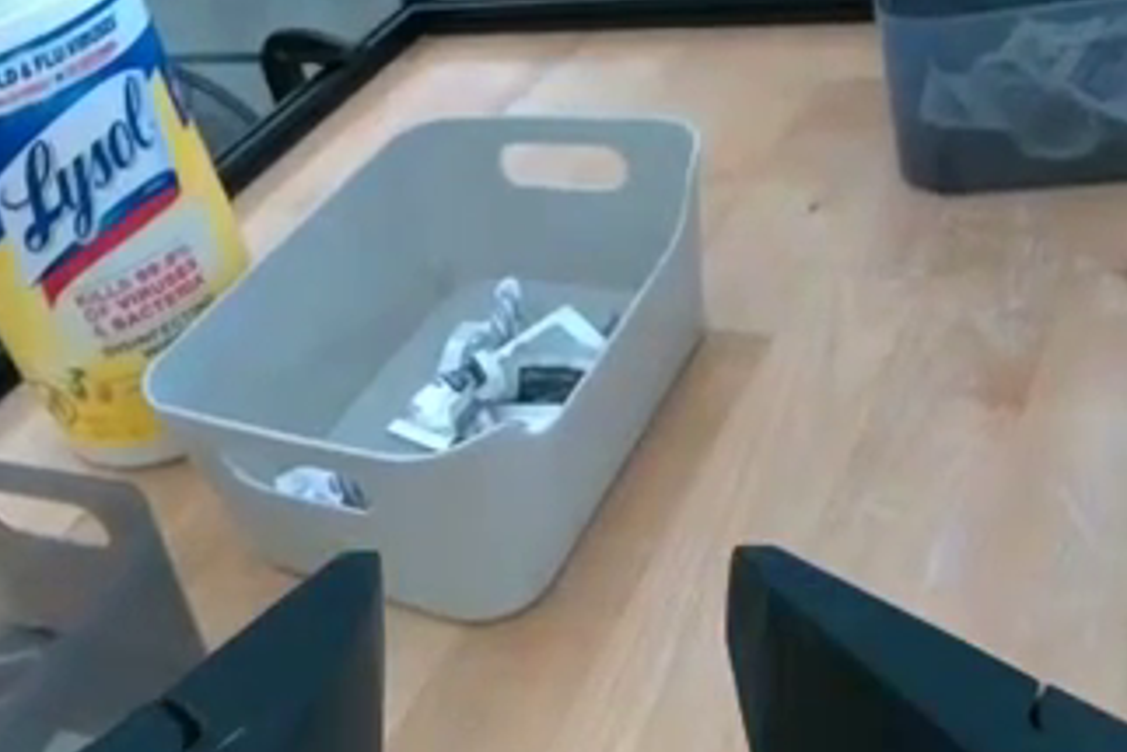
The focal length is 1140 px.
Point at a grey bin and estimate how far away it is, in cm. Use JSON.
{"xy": [281, 382], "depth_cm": 43.7}
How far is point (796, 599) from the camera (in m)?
0.092
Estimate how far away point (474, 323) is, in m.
0.495
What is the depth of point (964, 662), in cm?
7.9
